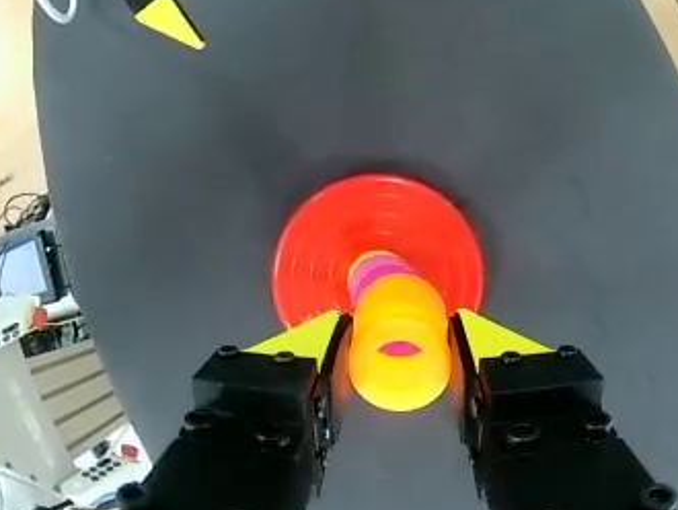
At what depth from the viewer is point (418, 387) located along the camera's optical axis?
9.7 centimetres

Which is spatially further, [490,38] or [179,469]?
[490,38]

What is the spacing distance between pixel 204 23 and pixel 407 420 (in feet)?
1.364

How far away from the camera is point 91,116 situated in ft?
1.253

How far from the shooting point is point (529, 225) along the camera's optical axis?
0.354 metres

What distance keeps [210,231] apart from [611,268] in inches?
14.45

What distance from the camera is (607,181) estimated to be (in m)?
0.345

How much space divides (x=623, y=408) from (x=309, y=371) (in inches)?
16.41

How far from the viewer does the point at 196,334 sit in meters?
0.383

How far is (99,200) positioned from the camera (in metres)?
0.385

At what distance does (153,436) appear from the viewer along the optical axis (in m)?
0.395

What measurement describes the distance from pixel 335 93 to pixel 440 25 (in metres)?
0.117

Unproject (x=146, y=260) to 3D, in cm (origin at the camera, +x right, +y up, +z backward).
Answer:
(-18.1, -1.2, -38.3)

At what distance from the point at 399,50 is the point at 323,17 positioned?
79 millimetres

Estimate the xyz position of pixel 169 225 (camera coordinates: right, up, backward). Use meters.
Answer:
(-0.156, 0.021, -0.379)

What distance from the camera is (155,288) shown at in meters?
0.384

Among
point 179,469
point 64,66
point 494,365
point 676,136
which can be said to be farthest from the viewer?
point 64,66

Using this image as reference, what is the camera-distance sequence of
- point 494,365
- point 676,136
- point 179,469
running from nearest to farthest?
point 179,469, point 494,365, point 676,136

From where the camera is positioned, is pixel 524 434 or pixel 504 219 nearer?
pixel 524 434

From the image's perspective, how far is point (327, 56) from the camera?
35.9 cm

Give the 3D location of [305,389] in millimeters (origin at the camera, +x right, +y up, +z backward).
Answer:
(-7, -27, -83)

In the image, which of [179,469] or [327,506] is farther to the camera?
[327,506]

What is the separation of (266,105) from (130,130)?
0.467ft
